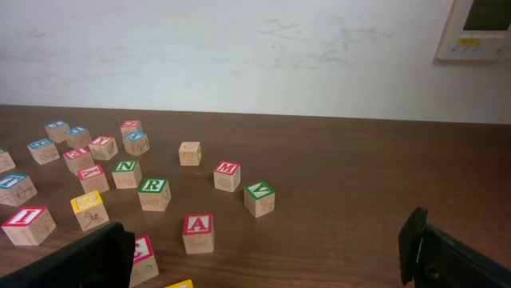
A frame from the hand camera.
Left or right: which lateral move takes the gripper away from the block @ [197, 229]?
Right.
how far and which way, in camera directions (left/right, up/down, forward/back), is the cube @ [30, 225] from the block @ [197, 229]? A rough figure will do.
7in left, 0in up, 0in forward.
